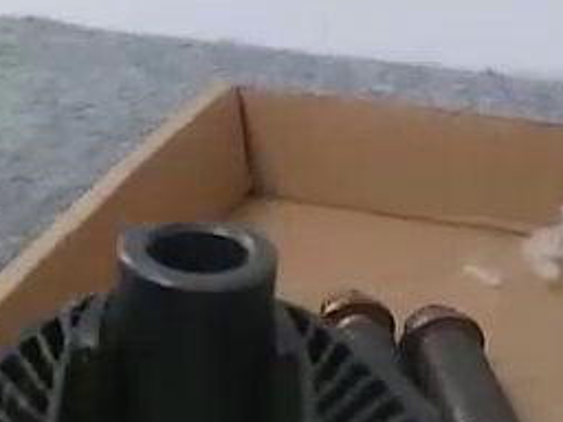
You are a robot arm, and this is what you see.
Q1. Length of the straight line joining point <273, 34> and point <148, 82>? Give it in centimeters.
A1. Roughly 6.4 cm.

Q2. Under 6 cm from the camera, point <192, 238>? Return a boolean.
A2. False

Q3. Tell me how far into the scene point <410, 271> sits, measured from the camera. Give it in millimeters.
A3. 277 mm or so.

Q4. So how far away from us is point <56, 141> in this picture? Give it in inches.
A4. The depth is 14.3 in.

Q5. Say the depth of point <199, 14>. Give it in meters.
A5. Estimated at 0.447 m.

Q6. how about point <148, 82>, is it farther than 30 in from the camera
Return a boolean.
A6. False

